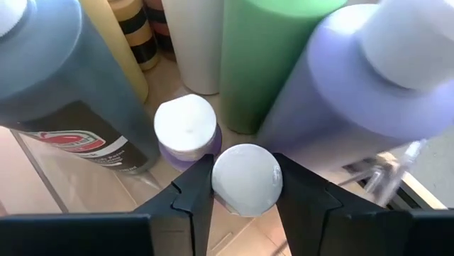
the white cap at (246, 178), width
Measure in centimeters. Tell me briefly. It's about 2.5cm across.
